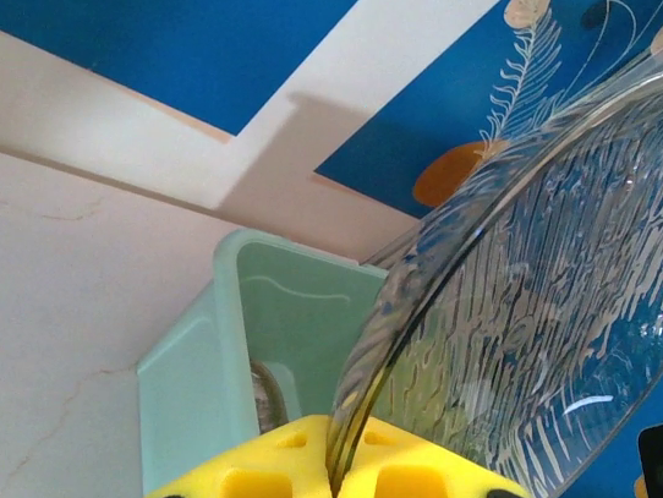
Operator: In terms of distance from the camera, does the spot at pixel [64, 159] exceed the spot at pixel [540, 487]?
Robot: Yes.
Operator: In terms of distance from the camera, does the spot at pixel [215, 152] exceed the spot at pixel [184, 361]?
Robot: Yes.
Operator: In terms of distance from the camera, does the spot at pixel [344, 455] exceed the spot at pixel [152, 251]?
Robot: No.
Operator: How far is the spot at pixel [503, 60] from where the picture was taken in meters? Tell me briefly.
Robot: Approximately 0.568 m.
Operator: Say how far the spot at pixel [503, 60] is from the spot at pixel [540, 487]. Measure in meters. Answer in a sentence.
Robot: That's roughly 0.523 m.
